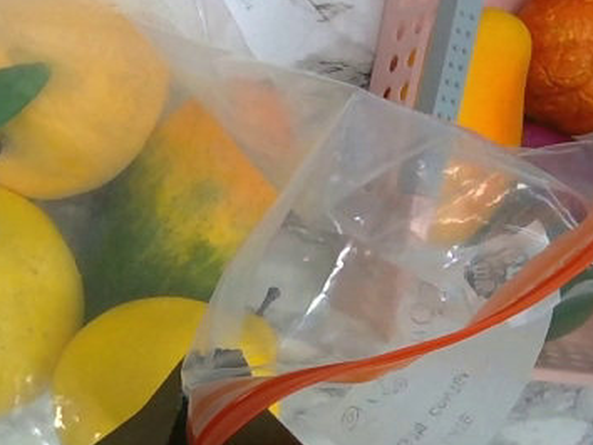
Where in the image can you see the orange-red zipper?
(421, 343)

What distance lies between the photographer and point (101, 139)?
230 mm

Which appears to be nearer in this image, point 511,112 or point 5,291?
point 5,291

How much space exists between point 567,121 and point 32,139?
0.257 metres

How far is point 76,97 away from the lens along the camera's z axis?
223 millimetres

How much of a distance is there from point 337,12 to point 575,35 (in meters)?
0.110

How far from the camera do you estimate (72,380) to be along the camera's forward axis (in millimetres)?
214

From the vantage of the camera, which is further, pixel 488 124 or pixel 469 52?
pixel 488 124

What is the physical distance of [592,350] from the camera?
0.344 metres

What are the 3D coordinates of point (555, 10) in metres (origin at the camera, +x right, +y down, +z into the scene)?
(0.121, -0.099, 0.328)

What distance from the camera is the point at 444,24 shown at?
0.256 meters

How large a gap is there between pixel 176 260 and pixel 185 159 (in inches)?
1.45

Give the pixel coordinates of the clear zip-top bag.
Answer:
(371, 208)

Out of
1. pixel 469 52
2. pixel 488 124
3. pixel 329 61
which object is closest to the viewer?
pixel 469 52

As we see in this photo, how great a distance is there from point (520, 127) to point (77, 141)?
0.199 meters

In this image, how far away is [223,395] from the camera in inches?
4.26

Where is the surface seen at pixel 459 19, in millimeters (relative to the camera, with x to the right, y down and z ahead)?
(59, -74, 253)

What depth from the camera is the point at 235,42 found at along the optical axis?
30.1 cm

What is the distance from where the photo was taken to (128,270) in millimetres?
242
